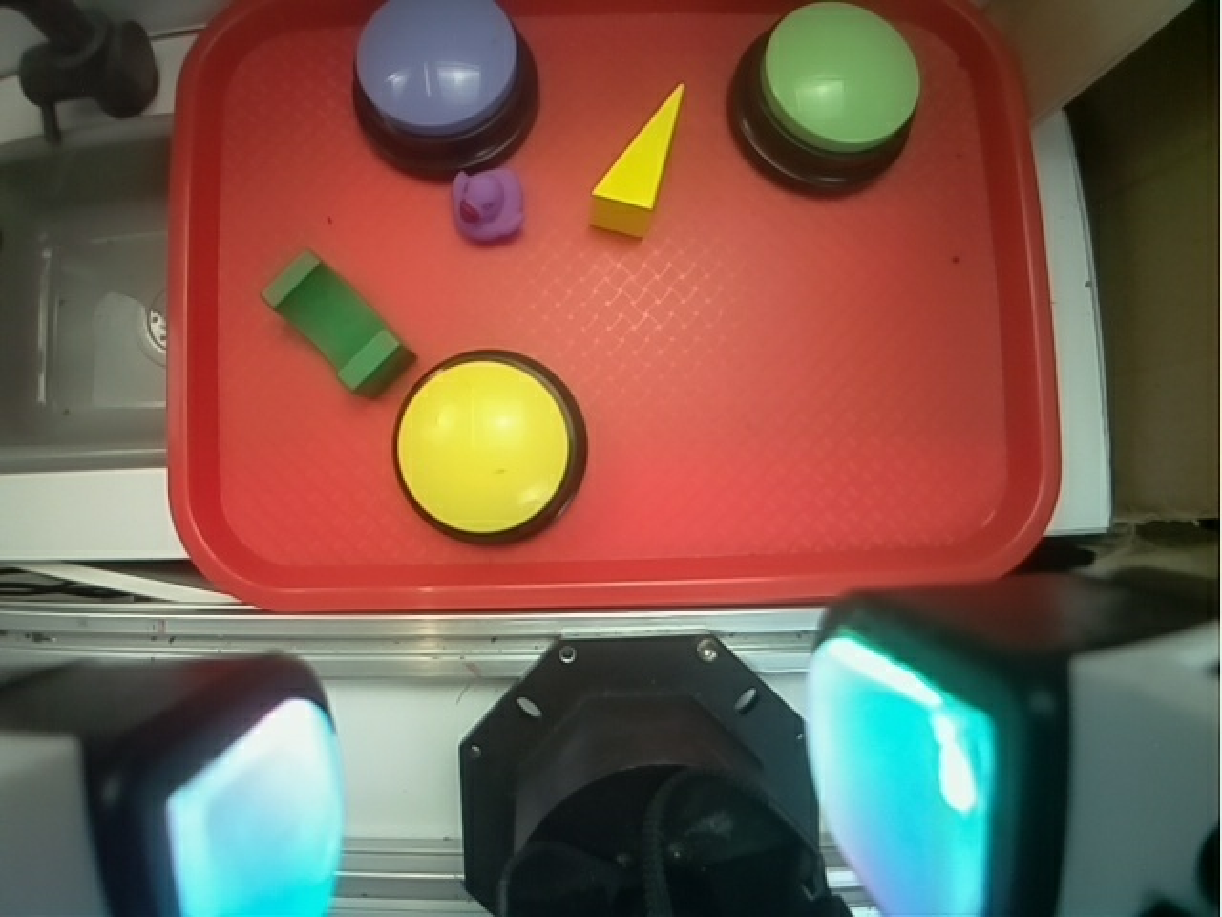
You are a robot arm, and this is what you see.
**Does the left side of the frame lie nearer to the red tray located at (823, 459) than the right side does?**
no

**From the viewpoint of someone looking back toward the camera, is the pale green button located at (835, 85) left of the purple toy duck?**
yes

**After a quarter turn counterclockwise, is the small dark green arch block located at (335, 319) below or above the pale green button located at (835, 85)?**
below

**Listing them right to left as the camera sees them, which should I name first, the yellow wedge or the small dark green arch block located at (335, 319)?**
the yellow wedge

